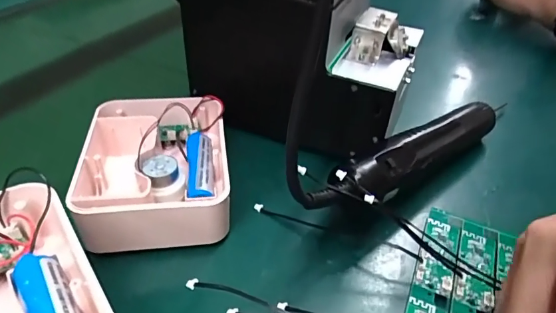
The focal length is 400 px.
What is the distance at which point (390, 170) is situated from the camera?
271mm

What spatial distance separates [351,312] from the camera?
0.810 ft

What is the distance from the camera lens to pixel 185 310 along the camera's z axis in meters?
0.241

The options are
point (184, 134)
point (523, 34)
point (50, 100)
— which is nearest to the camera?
point (184, 134)

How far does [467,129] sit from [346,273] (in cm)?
17.5

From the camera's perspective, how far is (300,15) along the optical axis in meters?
0.288

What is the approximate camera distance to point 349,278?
26.5cm

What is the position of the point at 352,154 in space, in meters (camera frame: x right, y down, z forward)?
(0.061, -0.002, 0.335)

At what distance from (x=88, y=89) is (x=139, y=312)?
31.7cm

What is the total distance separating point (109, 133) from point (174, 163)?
0.074 metres

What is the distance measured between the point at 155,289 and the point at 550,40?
1.997ft

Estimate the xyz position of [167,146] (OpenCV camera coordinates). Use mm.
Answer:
(-93, -8, 341)

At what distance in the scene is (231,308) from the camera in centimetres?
24.0

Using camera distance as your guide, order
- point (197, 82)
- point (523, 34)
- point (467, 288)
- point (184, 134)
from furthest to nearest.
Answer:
1. point (523, 34)
2. point (197, 82)
3. point (184, 134)
4. point (467, 288)

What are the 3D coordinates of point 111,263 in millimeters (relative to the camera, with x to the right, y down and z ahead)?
(-106, 68, 257)

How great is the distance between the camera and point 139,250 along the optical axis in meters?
0.264

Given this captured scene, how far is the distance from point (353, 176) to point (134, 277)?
15.1 cm

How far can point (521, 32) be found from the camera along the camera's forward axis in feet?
2.009

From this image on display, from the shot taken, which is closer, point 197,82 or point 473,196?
point 473,196

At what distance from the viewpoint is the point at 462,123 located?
348 millimetres

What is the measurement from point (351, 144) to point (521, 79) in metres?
0.339

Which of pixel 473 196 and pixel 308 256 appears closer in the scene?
pixel 308 256
